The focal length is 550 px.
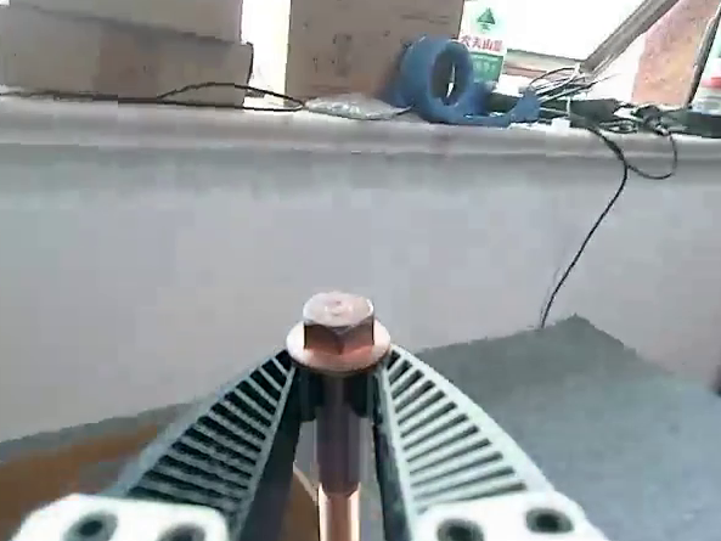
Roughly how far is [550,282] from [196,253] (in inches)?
18.98

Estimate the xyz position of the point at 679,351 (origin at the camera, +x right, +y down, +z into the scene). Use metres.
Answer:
(0.578, 0.148, 1.012)

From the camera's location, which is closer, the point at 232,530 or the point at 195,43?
the point at 232,530

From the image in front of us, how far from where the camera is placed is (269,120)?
1.385ft

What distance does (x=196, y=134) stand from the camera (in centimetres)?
40.3

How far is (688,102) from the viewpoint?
0.918 m

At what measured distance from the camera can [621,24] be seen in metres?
1.331

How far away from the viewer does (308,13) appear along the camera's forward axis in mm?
482

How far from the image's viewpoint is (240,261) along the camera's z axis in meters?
0.487

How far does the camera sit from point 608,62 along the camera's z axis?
1355 millimetres

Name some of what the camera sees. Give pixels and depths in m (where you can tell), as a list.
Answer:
- ledge [207,114]: 0.400 m
- blue ring [437,75]

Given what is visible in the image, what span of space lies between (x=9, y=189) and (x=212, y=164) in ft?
0.465

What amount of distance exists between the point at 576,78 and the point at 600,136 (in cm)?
13.0

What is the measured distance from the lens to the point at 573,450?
0.502 metres

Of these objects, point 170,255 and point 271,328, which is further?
point 271,328

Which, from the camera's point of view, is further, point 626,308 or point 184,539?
point 626,308

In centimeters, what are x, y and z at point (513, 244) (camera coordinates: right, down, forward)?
(18.7, -3.1, 67.5)

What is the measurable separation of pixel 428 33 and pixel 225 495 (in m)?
0.549
